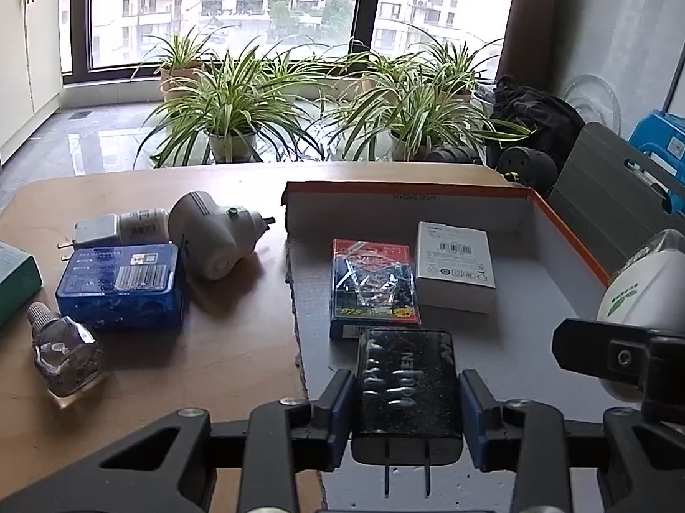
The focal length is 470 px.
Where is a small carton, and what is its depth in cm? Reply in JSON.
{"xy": [453, 264], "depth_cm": 34.3}
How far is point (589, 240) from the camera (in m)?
0.910
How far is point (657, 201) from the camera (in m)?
0.752
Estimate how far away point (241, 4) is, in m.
1.534
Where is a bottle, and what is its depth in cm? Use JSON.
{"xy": [63, 354], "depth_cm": 21.4}
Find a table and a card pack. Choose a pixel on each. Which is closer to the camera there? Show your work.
Table: at (210, 348), depth ≈ 27.8 cm
Card pack: at (372, 280), depth ≈ 32.6 cm
Depths: 27.8 < 32.6
Answer: table
